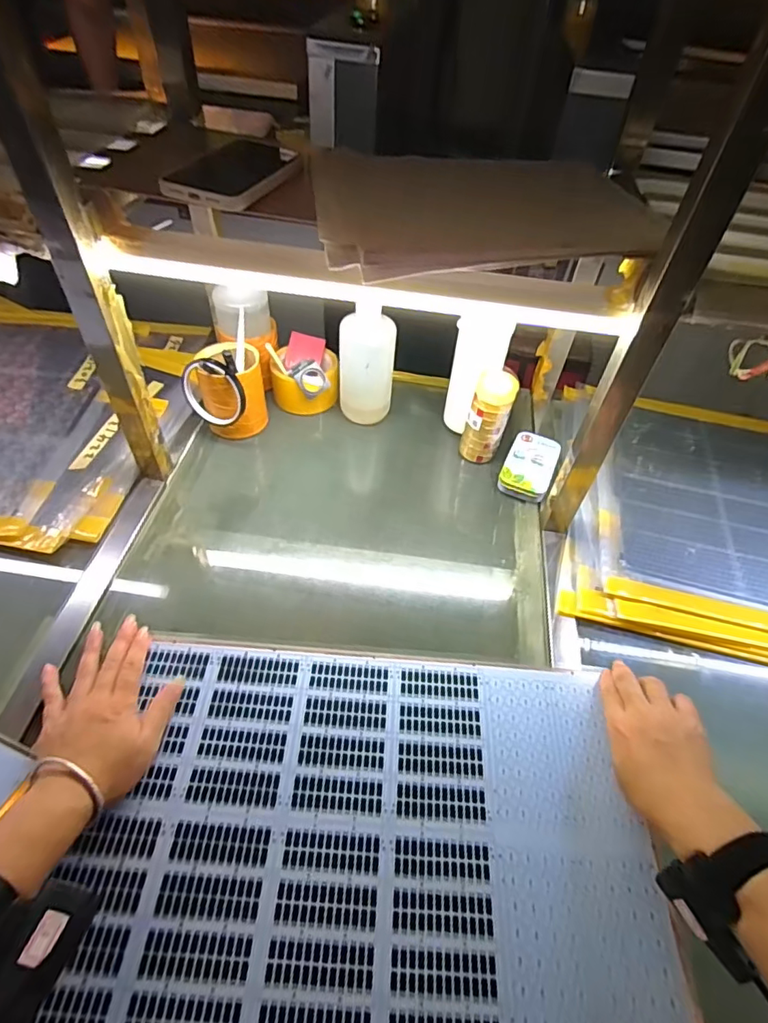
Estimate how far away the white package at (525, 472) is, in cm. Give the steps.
Opposite edges: (541, 435), (518, 498)
Real size ~ 9.0 cm
Size in pixels = sqrt((541 - 518)**2 + (498 - 435)**2) = 67 px
Focal length ~ 520 px
Distance from the camera = focal length * real size / size in pixels = 520 * 9.0 / 67 = 69.9 cm
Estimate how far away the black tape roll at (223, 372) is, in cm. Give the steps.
Opposite edges: (223, 353), (223, 427)
Real size ~ 9.3 cm
Size in pixels = 427 - 353 = 74 px
Distance from the camera = focal length * real size / size in pixels = 520 * 9.3 / 74 = 65.4 cm
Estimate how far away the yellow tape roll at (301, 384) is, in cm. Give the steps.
Opposite edges: (271, 381), (338, 381)
Real size ~ 9.7 cm
Size in pixels = 338 - 271 = 67 px
Distance from the camera = focal length * real size / size in pixels = 520 * 9.7 / 67 = 75.3 cm
